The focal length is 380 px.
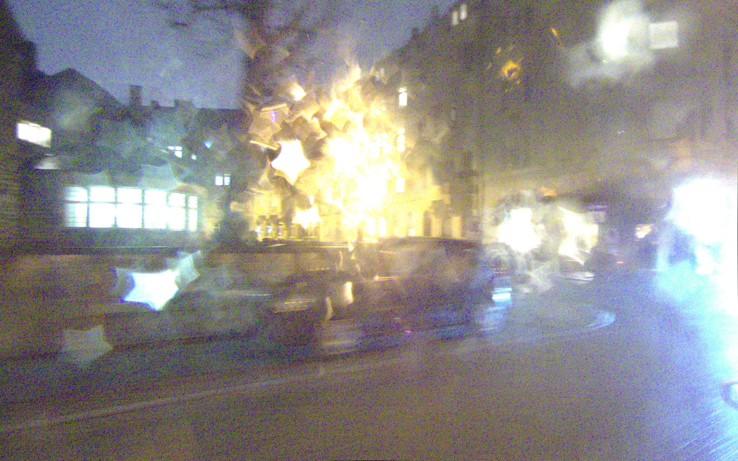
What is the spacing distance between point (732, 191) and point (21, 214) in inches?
1543

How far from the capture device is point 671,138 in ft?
51.1

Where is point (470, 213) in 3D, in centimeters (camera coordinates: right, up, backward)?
(299, 57, -1152)

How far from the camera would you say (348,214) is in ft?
137

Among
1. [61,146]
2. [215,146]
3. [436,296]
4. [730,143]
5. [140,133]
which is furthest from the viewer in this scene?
[215,146]

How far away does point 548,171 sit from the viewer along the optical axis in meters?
20.2

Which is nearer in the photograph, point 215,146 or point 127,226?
point 127,226

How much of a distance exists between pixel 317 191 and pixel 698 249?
39672 mm

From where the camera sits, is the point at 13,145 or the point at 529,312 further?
the point at 13,145

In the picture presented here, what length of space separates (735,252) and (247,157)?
67.0 feet

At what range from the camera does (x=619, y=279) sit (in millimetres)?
14808

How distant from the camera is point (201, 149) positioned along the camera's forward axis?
5632 cm

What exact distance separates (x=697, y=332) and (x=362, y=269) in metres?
5.91

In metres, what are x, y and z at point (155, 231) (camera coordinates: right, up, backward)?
(-13.79, 0.13, -24.11)

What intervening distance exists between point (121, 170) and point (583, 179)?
25944mm

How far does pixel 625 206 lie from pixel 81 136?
34.7m

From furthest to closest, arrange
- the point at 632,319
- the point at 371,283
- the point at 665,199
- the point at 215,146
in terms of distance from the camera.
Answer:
the point at 215,146 > the point at 665,199 > the point at 632,319 > the point at 371,283

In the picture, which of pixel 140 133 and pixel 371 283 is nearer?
pixel 371 283

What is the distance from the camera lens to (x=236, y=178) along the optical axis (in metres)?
11.6

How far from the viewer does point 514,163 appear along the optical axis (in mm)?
22542

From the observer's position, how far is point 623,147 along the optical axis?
16354 millimetres

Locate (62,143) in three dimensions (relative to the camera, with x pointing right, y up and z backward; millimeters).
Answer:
(-21205, 5934, -25901)

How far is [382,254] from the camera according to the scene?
4938 mm
